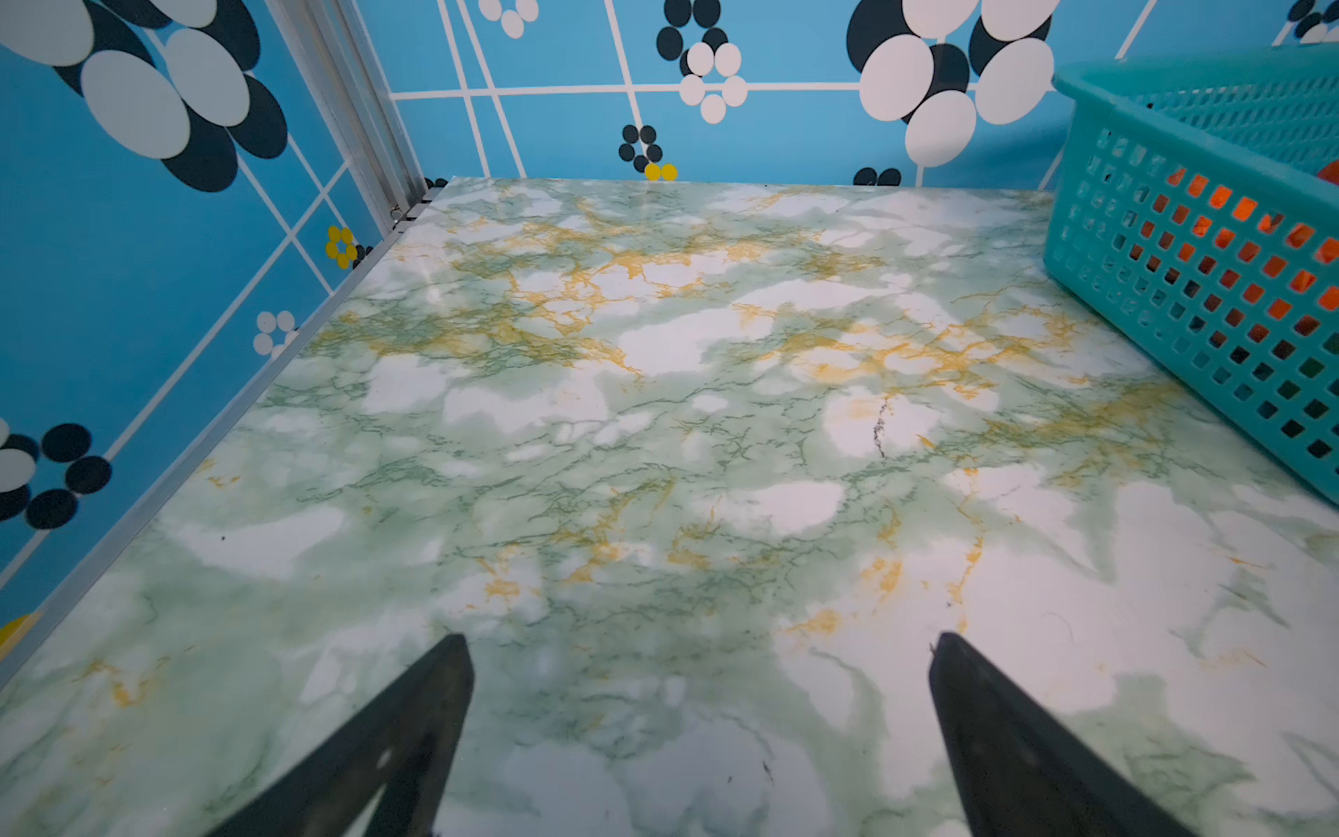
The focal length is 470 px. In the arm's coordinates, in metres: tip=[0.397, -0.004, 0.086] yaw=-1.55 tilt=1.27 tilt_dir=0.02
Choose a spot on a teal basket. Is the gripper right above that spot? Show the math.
Teal basket: at (1192, 236)
Going straight down, the gripper lands at: (691, 749)
Gap right in the picture ≈ 0.238 m
Gap up in the picture ≈ 0.175 m
Picture right, in the arm's axes = (cos(yaw), sin(yaw)) = (cos(-1.55), sin(-1.55)) = (0.021, -1.000)
Picture up, in the arm's axes = (-sin(yaw), cos(yaw)) = (1.000, 0.021)
Move = gap right × picture right + gap up × picture up = 0.238 × (0.021, -1.000) + 0.175 × (1.000, 0.021) = (0.180, -0.234) m
Goal = tip + move = (0.397, -0.004) + (0.180, -0.234) = (0.577, -0.238) m
Distance to move = √(0.180² + (-0.234)²) = 0.295 m
Lined up (within 0.02 m)? 0.295 ≥ 0.02, so no
